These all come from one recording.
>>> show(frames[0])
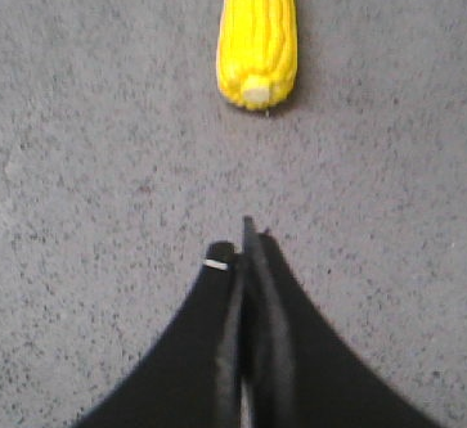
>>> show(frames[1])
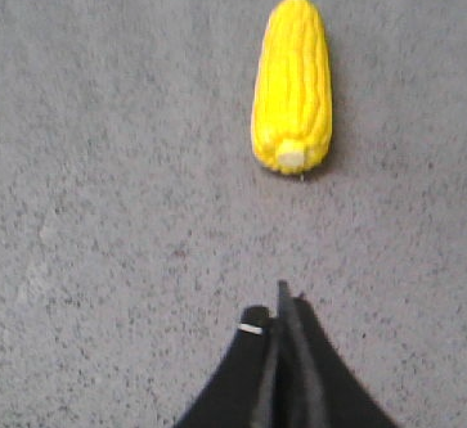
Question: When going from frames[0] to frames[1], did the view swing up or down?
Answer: up

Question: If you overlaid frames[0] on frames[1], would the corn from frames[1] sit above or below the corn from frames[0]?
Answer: below

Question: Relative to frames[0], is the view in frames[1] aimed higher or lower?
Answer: higher

